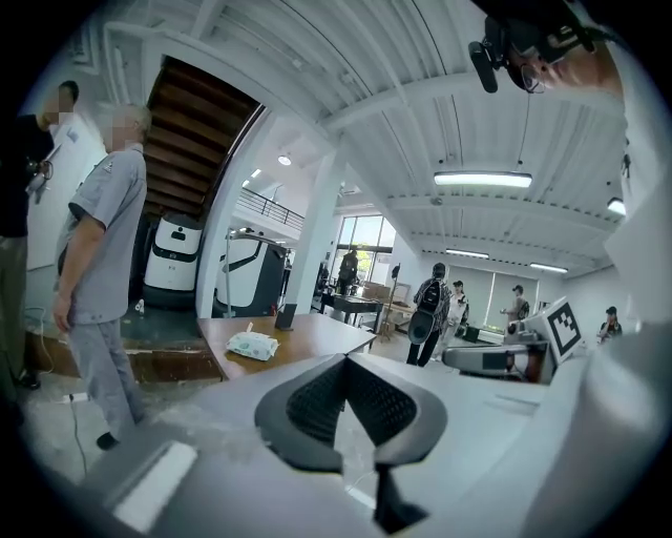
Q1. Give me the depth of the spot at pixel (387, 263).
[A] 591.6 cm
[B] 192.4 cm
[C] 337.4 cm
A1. A

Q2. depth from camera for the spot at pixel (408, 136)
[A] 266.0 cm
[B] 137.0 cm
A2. B

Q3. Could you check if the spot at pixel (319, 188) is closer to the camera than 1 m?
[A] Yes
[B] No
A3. B

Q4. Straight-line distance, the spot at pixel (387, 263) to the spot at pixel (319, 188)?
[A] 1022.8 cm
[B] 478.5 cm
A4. B

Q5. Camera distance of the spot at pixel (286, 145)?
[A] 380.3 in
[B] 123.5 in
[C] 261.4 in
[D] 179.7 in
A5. D

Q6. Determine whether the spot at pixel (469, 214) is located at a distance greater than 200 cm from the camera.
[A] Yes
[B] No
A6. A

